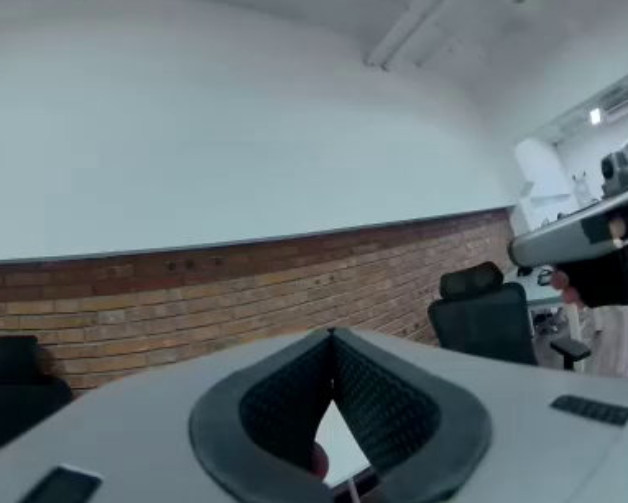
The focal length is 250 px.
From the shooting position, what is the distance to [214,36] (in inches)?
40.99

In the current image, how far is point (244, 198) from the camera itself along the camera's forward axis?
0.983m

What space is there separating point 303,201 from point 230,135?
0.445 m

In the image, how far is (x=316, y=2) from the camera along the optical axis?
4.185ft

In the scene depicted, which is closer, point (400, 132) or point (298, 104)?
point (298, 104)

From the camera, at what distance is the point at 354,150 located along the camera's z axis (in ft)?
4.328

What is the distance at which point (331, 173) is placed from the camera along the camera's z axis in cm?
121.0

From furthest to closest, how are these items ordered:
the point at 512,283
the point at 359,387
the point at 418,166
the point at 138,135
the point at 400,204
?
the point at 418,166
the point at 400,204
the point at 512,283
the point at 138,135
the point at 359,387

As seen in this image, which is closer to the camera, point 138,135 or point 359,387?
point 359,387

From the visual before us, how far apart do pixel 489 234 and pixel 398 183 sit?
1390 millimetres

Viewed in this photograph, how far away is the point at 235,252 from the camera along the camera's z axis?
106.7 centimetres

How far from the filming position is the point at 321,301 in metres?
1.195

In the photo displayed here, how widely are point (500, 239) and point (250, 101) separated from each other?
8.566 feet

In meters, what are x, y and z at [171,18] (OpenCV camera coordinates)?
(-0.849, -1.278, 0.930)

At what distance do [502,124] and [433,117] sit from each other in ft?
4.454

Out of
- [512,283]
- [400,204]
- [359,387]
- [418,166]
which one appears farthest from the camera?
[418,166]

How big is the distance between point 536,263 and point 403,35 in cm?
212.3

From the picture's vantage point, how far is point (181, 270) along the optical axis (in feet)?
3.139

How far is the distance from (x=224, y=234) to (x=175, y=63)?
0.912 m

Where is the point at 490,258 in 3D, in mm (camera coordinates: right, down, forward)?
(1631, 114, 1992)

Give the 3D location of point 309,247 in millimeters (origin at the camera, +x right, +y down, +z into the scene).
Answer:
(-21, -20, 1227)

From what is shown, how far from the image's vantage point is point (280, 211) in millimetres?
1045

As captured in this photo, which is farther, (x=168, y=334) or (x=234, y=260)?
(x=234, y=260)
